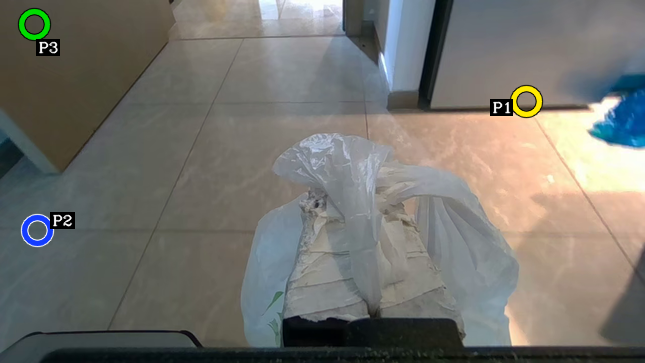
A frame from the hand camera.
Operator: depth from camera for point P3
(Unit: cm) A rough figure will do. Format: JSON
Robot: {"value_cm": 100}
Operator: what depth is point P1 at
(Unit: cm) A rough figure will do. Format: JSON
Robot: {"value_cm": 122}
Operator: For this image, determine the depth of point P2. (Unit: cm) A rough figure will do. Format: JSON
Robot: {"value_cm": 94}
